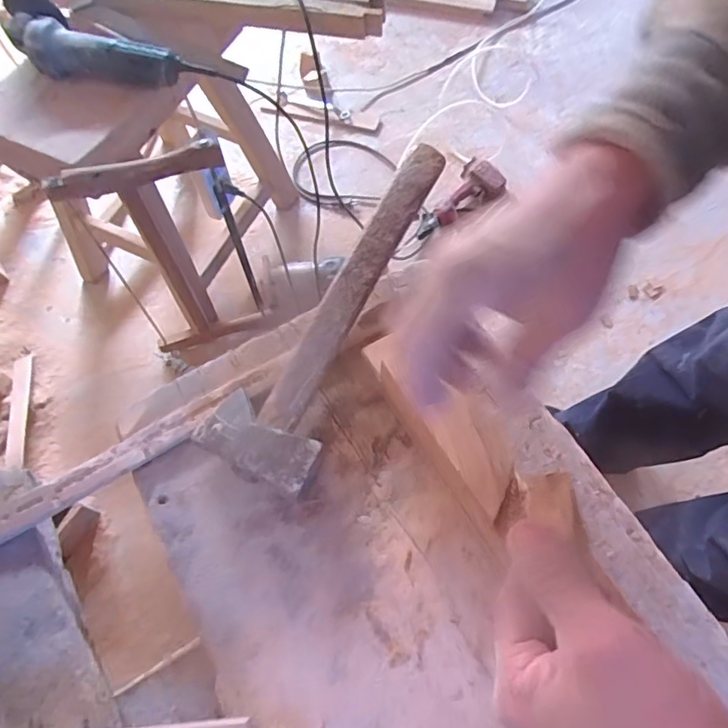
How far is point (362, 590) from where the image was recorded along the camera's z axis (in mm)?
359

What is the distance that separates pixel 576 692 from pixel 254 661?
220mm

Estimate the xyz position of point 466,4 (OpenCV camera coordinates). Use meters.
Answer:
(0.325, -1.147, 1.676)

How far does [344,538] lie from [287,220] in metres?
1.079

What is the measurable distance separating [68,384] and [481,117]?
1.232 metres

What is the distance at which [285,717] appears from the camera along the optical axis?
330mm

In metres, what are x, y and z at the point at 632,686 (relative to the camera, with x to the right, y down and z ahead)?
(0.096, 0.115, 0.187)

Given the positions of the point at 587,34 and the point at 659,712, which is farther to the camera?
the point at 587,34

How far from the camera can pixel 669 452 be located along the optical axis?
864 millimetres

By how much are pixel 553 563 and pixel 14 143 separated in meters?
0.901

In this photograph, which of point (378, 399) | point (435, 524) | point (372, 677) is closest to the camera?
point (372, 677)

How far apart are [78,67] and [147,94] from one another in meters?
0.103

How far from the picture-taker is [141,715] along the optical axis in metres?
0.366

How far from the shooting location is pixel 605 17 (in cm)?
161.6

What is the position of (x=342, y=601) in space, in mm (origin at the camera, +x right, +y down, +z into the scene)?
(-15, 161, 356)

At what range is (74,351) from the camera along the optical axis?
1173mm

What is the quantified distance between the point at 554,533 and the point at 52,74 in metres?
0.960

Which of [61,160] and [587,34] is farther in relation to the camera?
[587,34]

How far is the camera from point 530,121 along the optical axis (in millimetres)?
1440

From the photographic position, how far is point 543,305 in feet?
0.804

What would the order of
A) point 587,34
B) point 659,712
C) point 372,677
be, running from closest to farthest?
point 659,712 → point 372,677 → point 587,34

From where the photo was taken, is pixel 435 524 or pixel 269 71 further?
pixel 269 71

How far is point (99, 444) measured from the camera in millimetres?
1117
